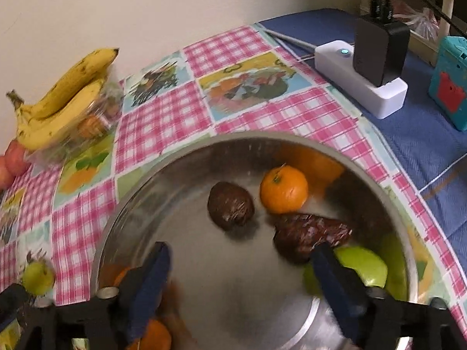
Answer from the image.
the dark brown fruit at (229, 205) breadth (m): 0.034
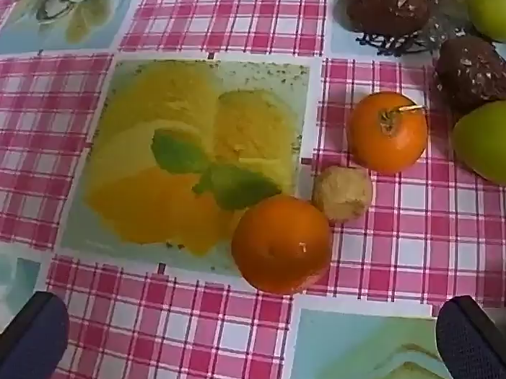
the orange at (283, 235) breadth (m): 0.039
